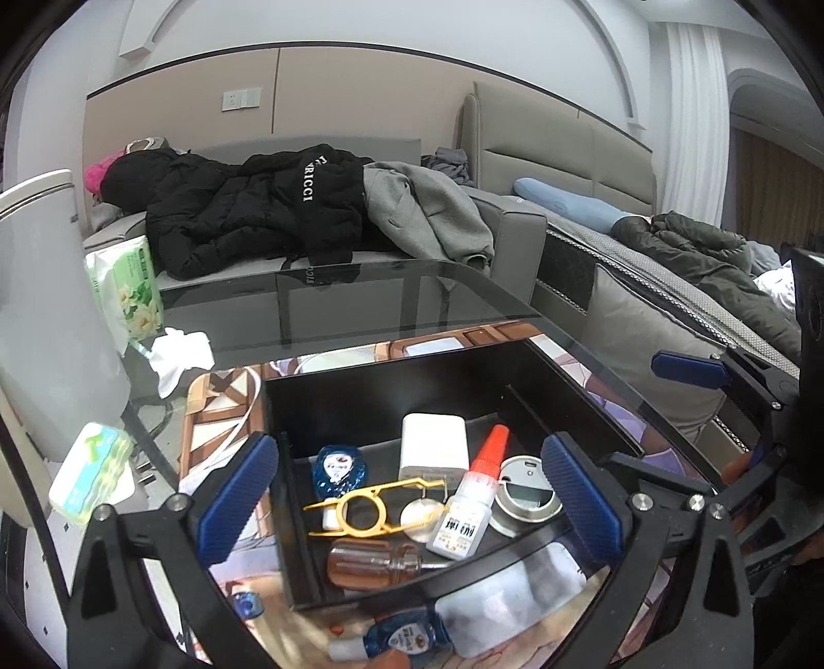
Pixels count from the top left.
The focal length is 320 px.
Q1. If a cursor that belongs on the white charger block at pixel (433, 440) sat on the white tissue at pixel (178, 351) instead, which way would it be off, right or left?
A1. Left

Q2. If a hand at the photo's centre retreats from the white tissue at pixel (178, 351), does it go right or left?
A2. Right

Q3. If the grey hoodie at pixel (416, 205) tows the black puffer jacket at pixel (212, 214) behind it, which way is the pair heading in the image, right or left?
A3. Right

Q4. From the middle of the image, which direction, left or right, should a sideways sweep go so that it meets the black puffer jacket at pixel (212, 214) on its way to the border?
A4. Left

